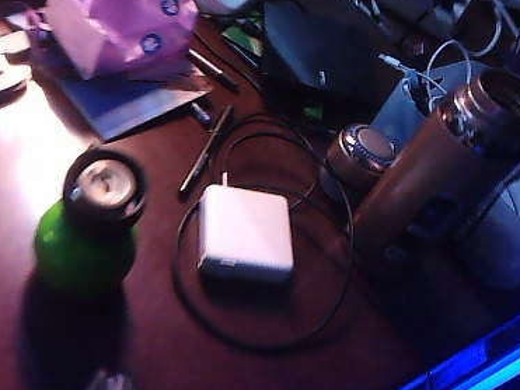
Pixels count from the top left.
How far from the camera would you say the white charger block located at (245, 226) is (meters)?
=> ~0.566 m
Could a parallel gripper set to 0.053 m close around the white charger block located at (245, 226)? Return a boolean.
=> False
